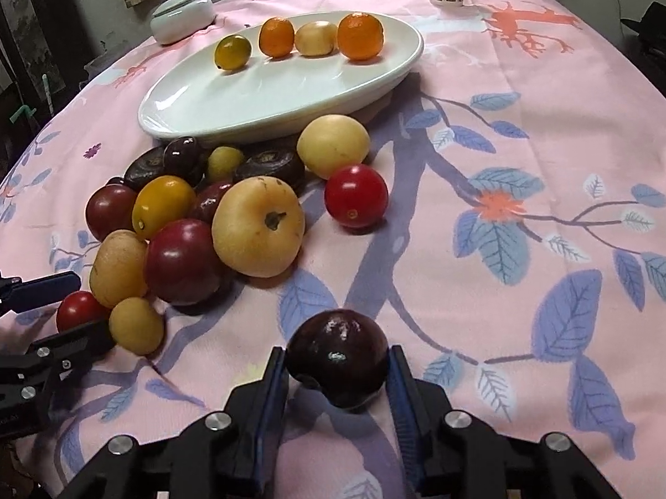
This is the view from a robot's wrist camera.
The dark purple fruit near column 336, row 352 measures 0.033 m across.
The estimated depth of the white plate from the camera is 0.248 m.
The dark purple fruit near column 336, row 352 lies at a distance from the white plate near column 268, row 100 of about 0.226 m.
